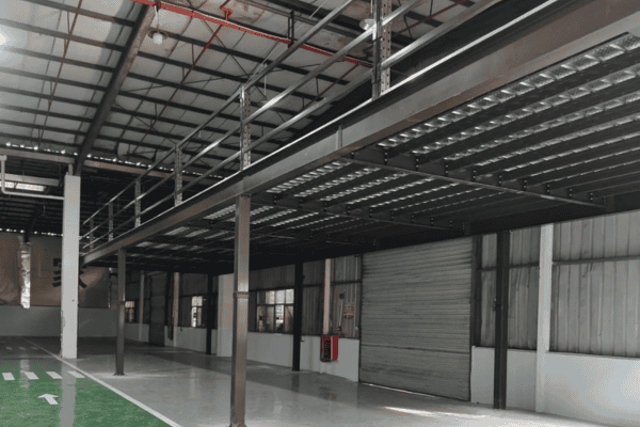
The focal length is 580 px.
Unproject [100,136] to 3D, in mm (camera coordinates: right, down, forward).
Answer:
(-9236, -3258, 24422)

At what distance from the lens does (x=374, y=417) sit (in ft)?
39.2

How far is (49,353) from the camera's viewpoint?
2700 cm

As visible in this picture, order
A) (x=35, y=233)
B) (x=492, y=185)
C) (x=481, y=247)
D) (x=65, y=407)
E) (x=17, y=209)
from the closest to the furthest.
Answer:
(x=492, y=185), (x=65, y=407), (x=481, y=247), (x=17, y=209), (x=35, y=233)

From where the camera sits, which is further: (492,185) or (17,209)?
(17,209)

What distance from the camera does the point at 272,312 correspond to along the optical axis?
985 inches

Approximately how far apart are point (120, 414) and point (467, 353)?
8.28 metres

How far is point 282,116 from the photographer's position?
22.9 meters

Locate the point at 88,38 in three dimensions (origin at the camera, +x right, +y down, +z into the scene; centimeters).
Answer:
(-684, -514, 1709)

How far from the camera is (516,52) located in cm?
517

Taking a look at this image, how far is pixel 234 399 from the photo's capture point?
10195 millimetres

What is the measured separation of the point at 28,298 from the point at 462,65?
45.2 meters

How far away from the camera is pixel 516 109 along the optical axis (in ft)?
21.4

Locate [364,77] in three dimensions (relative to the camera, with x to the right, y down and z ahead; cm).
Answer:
(55, -169, 720)

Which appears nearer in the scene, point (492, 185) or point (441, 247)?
point (492, 185)

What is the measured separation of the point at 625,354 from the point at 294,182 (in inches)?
289

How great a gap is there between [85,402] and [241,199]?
21.0 ft

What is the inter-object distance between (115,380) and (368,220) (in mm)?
9937

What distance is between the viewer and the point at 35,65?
736 inches

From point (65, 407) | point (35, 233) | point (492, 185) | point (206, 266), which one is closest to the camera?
point (492, 185)

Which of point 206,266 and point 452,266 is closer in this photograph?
point 452,266

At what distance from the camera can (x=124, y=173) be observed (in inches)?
1106

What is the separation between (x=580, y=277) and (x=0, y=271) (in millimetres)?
42065
